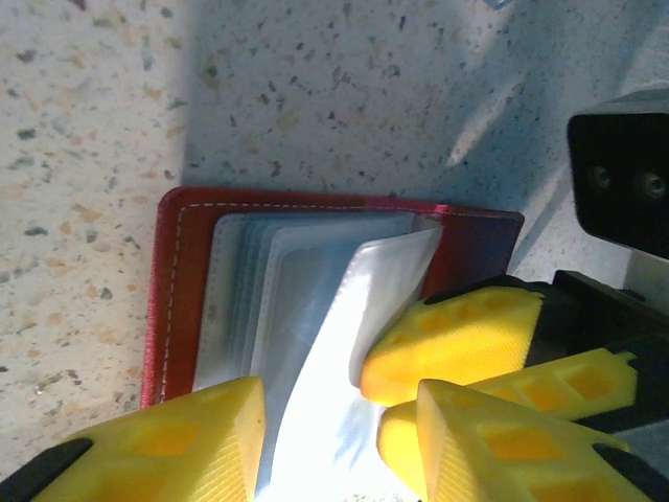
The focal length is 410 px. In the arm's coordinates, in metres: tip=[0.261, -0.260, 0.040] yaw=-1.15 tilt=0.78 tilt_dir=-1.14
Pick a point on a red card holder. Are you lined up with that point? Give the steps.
Red card holder: at (176, 303)
Where the gripper would land if lowered vertically: (293, 363)
Offset right in the image: about -0.022 m
Offset up in the image: about 0.023 m
Image right, in the arm's axes = (cos(yaw), sin(yaw)) = (cos(-1.15), sin(-1.15)) = (0.408, -0.913)
Image up, in the arm's axes = (-sin(yaw), cos(yaw)) = (0.913, 0.408)
Move = offset right * image right + offset up * image up = -0.022 * (0.408, -0.913) + 0.023 * (0.913, 0.408) = (0.012, 0.029) m
Target = tip + move = (0.261, -0.260) + (0.012, 0.029) = (0.273, -0.231) m
Length of the move = sqrt(0.012^2 + 0.029^2) = 0.031 m
Lined up (within 0.02 m)? 0.031 >= 0.02, so no
